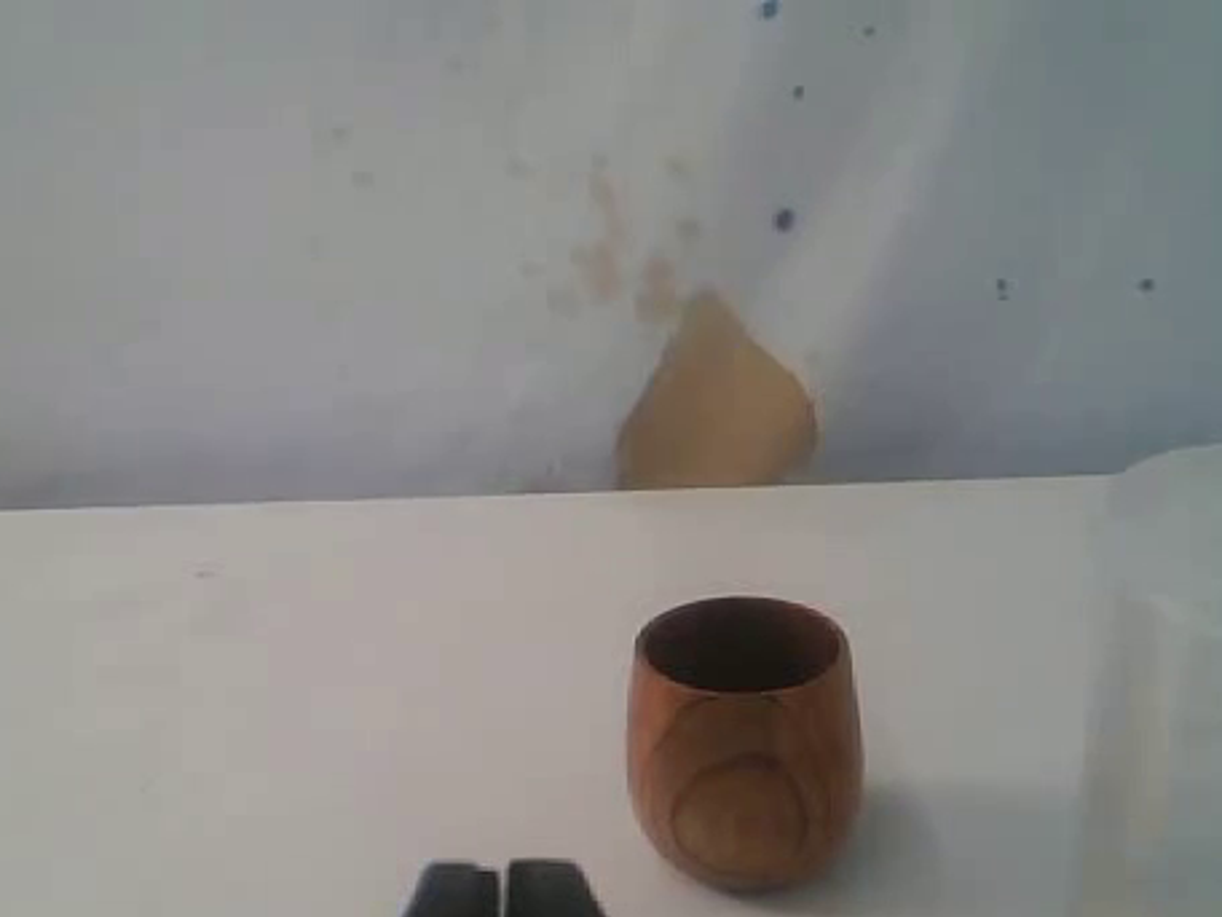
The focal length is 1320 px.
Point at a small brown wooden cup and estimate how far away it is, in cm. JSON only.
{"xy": [740, 725], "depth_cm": 38.8}
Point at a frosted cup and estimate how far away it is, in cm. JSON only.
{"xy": [1207, 904], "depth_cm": 39.8}
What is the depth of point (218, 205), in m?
0.74
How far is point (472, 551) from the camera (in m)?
0.70
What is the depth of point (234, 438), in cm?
80.6
